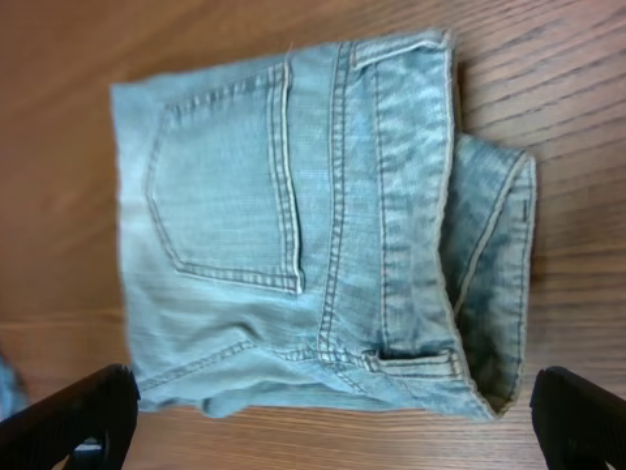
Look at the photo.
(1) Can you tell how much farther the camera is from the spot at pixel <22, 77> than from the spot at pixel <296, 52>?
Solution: Along the optical axis, the spot at pixel <22, 77> is offset behind the spot at pixel <296, 52> by 7.2 inches.
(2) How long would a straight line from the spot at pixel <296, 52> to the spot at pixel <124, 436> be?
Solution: Measured in 3D, the distance from the spot at pixel <296, 52> to the spot at pixel <124, 436> is 8.4 inches.
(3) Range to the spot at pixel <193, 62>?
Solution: The range from the camera to the spot at pixel <193, 62> is 12.8 inches.
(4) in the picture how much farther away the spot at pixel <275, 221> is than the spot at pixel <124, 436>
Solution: The range offset of the spot at pixel <275, 221> beyond the spot at pixel <124, 436> is 6.6 inches.
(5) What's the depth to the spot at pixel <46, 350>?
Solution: In this image, the depth of the spot at pixel <46, 350> is roughly 19.2 inches.
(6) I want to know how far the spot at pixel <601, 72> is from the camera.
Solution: The distance from the camera to the spot at pixel <601, 72> is 8.1 inches.
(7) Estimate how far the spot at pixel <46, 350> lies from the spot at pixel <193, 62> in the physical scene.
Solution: Taking depth into account, the spot at pixel <193, 62> and the spot at pixel <46, 350> are 14.7 inches apart.
